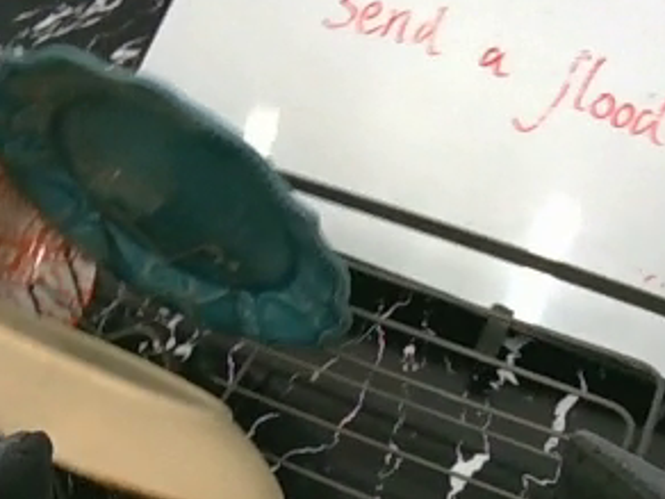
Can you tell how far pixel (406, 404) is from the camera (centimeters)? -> 49 cm
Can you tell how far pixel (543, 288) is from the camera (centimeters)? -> 50 cm
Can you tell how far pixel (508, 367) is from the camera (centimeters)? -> 50 cm
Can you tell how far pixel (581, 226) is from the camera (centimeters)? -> 51 cm
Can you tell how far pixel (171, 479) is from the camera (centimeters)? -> 29 cm
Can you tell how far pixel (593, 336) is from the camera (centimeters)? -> 49 cm
